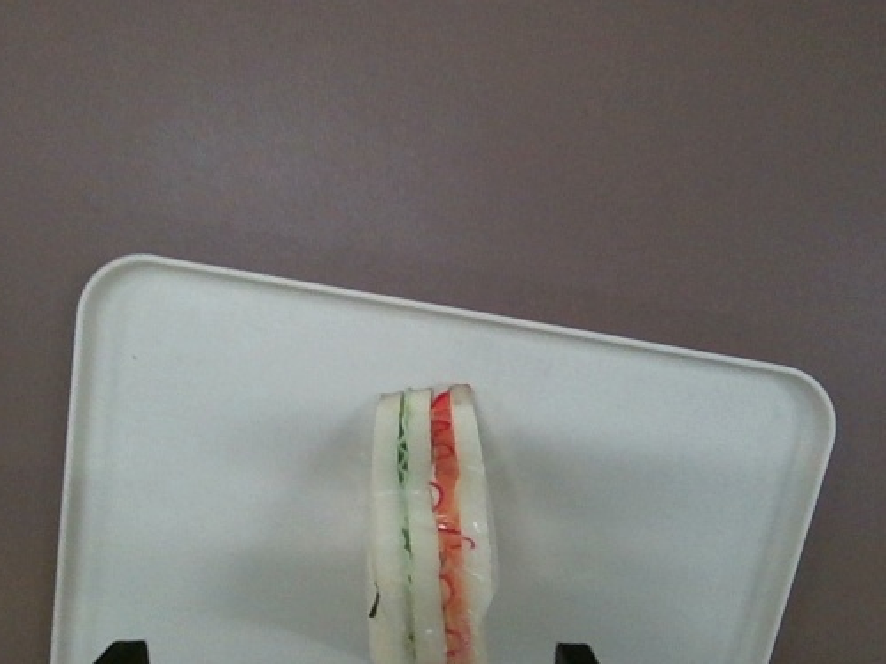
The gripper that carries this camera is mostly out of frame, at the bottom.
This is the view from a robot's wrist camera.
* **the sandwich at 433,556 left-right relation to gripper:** right
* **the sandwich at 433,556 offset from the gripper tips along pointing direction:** 5in
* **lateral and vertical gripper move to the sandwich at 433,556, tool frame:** 1in to the right; 1in down
